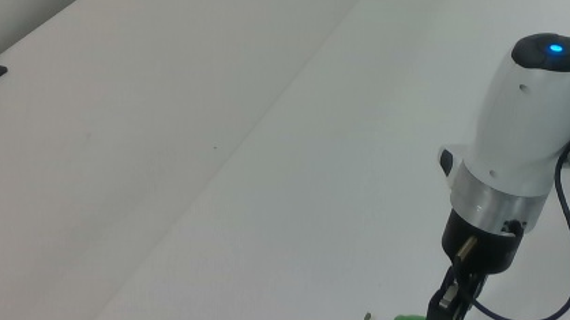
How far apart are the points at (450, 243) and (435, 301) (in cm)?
5.8
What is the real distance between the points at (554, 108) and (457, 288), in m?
0.215
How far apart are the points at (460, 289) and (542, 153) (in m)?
0.170
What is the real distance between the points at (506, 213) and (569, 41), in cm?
16.2
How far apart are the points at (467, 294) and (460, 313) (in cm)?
2.2
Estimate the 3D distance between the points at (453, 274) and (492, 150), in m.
0.143
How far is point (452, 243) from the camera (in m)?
0.805
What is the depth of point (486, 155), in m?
0.747
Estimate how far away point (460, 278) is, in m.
0.809
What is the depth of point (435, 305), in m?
0.801
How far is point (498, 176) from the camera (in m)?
0.742
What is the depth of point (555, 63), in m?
0.694
